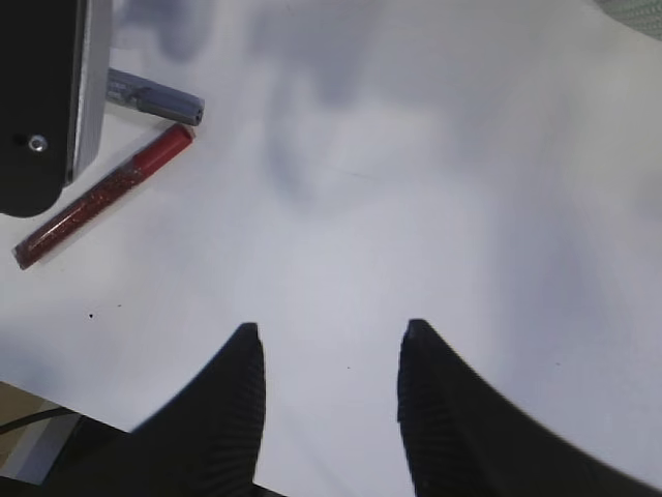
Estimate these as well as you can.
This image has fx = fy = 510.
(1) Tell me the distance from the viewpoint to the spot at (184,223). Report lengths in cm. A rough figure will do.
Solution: 30 cm
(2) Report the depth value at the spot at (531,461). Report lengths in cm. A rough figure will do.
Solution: 7 cm
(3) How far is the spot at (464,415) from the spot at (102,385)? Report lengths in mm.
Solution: 308 mm
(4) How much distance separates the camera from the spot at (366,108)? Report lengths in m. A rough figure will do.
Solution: 0.28 m
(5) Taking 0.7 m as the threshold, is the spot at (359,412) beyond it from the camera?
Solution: no
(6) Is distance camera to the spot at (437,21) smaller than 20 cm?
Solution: no
